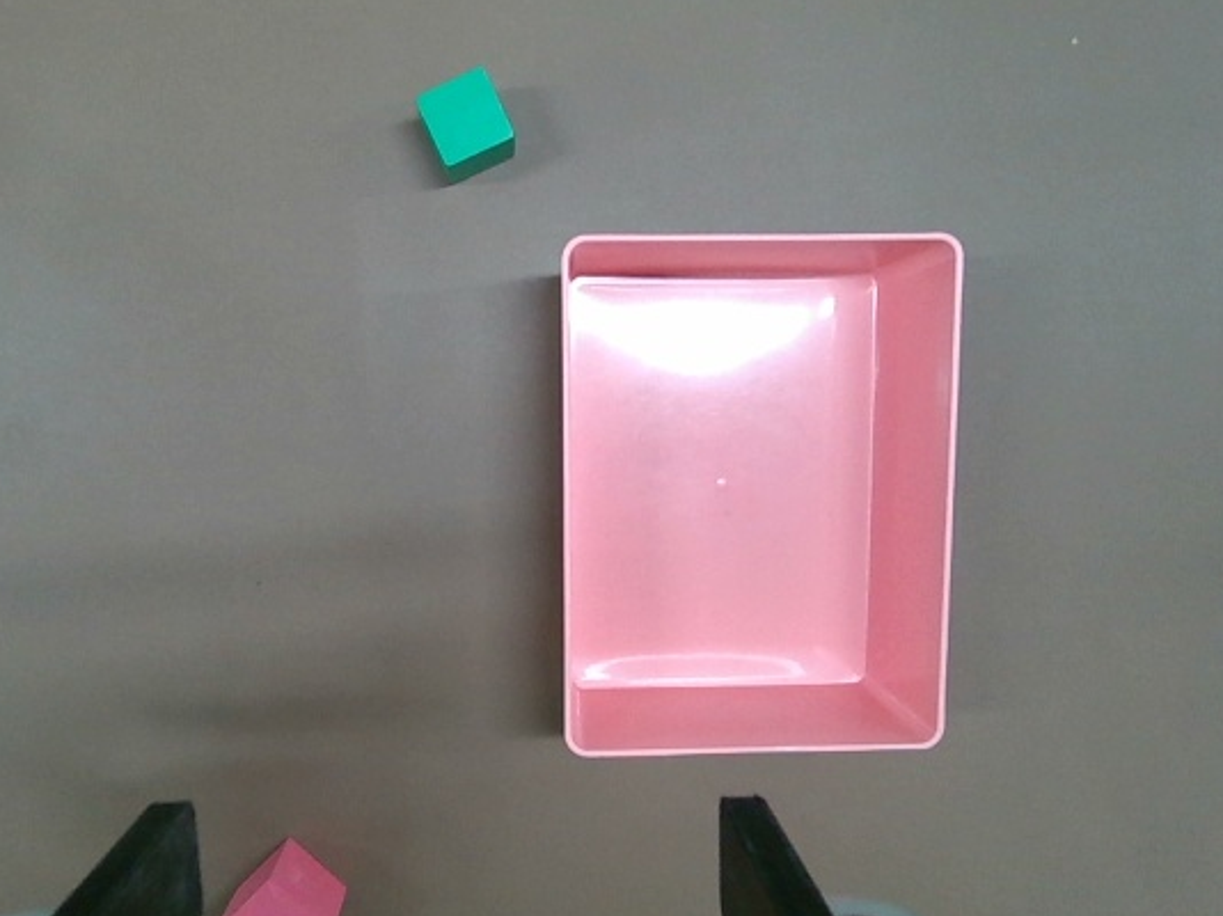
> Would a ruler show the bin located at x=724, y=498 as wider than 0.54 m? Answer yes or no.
no
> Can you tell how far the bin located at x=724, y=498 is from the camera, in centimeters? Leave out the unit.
64.4
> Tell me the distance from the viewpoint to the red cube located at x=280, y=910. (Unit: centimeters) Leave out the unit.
60.8
